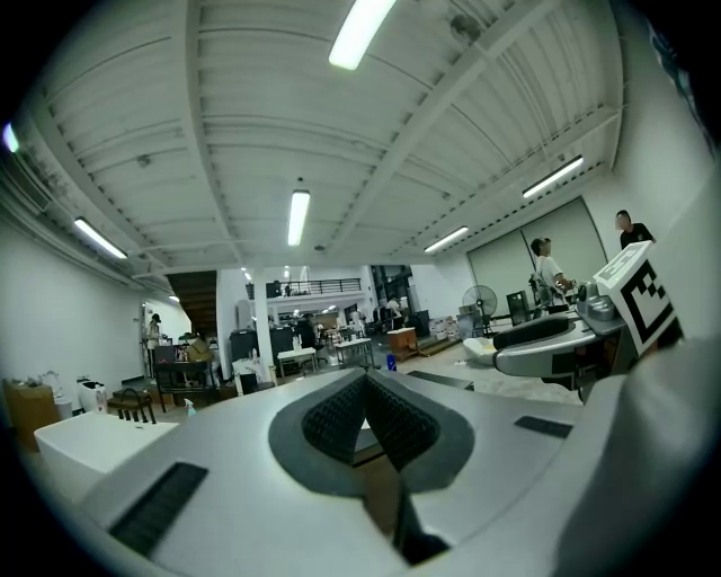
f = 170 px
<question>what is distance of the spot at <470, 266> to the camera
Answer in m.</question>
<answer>4.719 m.</answer>
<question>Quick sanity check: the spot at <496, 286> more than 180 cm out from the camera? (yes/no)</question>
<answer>Yes.</answer>
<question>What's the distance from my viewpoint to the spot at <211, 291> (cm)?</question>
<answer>338.4 cm.</answer>
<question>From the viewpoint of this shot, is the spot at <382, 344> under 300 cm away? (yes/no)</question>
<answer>No.</answer>
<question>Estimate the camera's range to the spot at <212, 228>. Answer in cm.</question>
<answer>208.9 cm.</answer>
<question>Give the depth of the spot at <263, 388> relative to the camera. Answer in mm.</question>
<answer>2052 mm.</answer>
